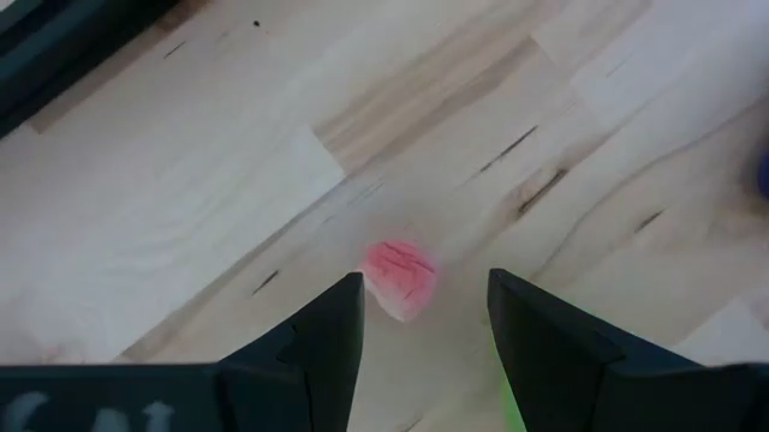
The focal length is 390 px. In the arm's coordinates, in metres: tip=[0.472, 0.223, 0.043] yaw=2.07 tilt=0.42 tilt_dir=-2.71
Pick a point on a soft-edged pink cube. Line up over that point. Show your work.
Soft-edged pink cube: pixel (397, 268)
Spot straight below the gripper: (414, 279)
Offset right in the picture ≈ -0.007 m
Offset up in the picture ≈ 0.004 m
Picture right, in the arm's axes = (cos(yaw), sin(yaw)) = (cos(2.07), sin(2.07)) = (-0.479, 0.878)
Picture up, in the arm's axes = (-sin(yaw), cos(yaw)) = (-0.878, -0.479)
Move = offset right · picture right + offset up · picture up = -0.007 · (-0.479, 0.878) + 0.004 · (-0.878, -0.479) = (0.000, -0.008) m
Target = tip + move = (0.472, 0.223) + (0.000, -0.008) = (0.472, 0.215) m
Length of the move = √(0.000² + (-0.008)²) = 0.008 m
Already lined up (within 0.02 m)? 0.008 < 0.02, so yes
